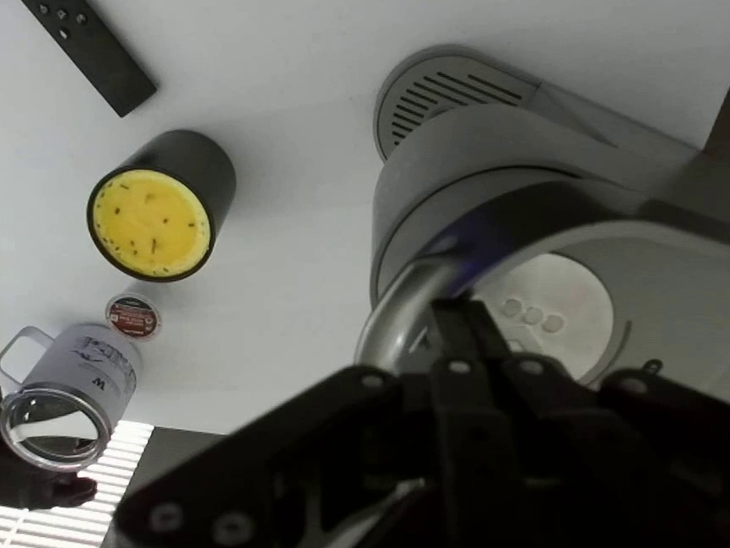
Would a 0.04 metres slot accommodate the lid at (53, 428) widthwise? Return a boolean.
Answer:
false
